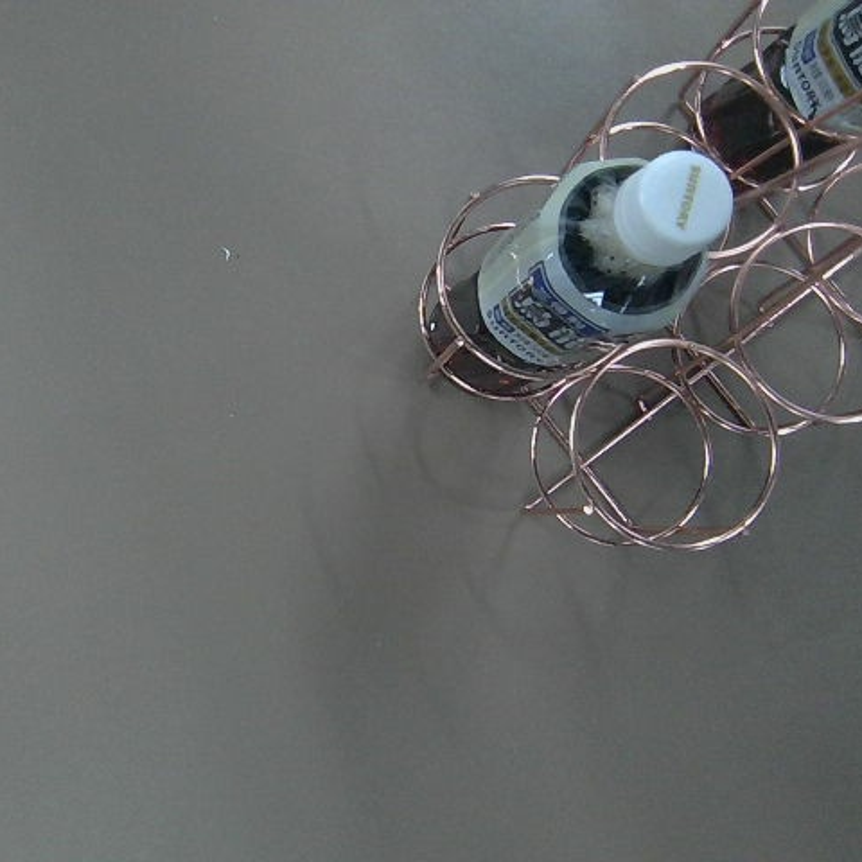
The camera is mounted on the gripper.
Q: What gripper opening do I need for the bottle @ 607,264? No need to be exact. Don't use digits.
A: Six centimetres
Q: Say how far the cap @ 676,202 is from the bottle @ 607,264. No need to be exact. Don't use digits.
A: Three centimetres
